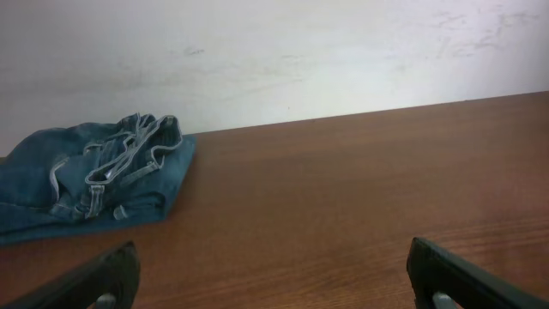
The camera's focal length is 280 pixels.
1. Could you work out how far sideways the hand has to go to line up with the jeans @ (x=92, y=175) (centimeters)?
Left 23.0 cm.
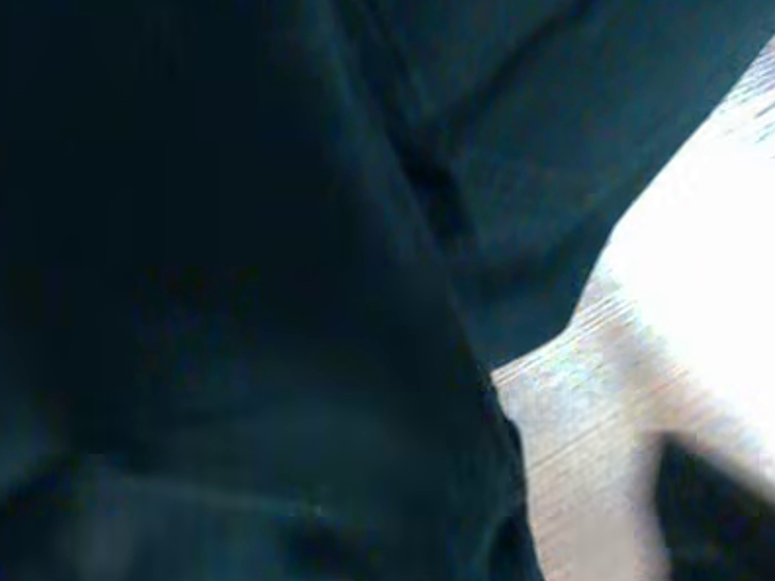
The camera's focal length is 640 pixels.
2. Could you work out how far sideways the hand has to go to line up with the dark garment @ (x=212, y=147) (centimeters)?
Left 4.3 cm.
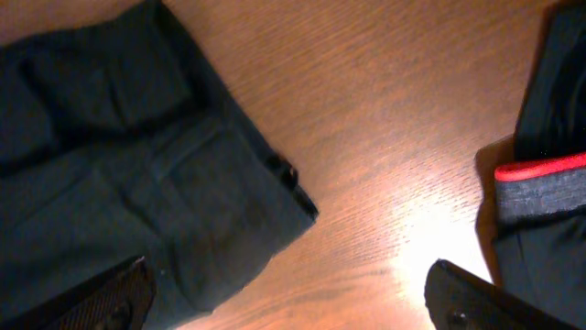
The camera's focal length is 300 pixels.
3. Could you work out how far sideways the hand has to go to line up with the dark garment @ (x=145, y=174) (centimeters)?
Left 12.0 cm.
